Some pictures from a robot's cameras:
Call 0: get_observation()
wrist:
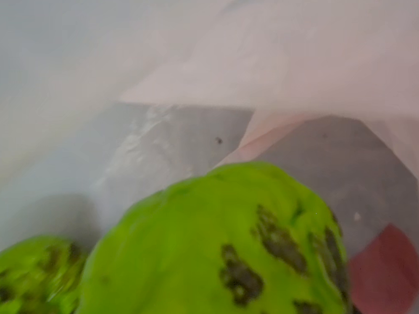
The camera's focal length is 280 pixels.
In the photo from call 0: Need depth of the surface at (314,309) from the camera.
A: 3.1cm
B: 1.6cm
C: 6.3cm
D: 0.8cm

C

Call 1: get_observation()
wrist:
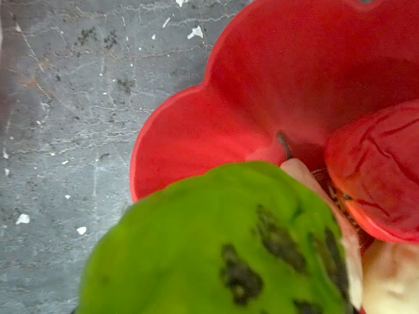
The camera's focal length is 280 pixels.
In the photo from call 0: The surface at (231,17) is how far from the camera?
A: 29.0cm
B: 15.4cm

B

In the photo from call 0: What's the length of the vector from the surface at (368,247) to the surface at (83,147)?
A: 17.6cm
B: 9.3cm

A

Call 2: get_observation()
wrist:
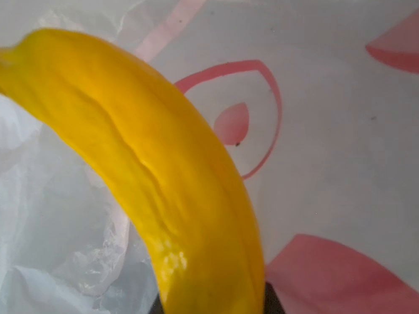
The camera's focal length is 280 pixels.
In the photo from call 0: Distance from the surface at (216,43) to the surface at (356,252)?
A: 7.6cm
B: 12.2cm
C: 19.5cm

B

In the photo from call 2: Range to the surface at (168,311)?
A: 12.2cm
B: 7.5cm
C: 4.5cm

B

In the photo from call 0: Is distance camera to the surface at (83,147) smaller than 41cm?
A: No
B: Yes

B

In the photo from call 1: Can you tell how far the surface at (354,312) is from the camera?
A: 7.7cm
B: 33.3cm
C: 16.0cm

A

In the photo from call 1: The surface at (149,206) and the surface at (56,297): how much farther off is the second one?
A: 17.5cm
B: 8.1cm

A

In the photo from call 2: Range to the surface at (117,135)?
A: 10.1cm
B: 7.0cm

B

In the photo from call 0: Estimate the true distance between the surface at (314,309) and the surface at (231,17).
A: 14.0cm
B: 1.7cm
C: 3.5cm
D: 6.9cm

A

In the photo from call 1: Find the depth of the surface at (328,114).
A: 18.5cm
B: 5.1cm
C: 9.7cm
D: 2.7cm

A

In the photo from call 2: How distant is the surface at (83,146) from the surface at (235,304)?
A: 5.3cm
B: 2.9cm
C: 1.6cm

A

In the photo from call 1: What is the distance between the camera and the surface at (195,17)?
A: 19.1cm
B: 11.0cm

A

